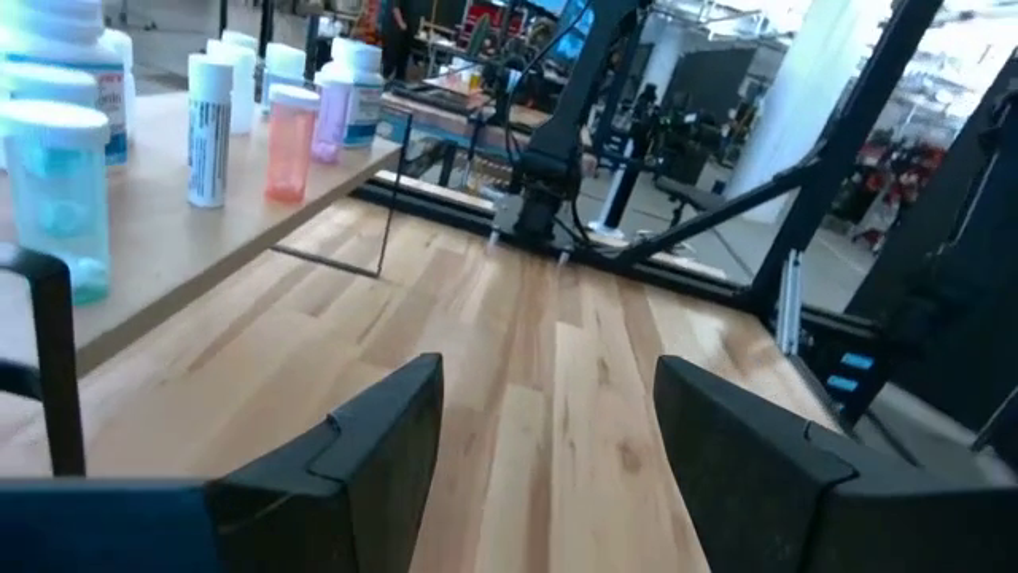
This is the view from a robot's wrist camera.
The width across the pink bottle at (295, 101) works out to 2 centimetres.
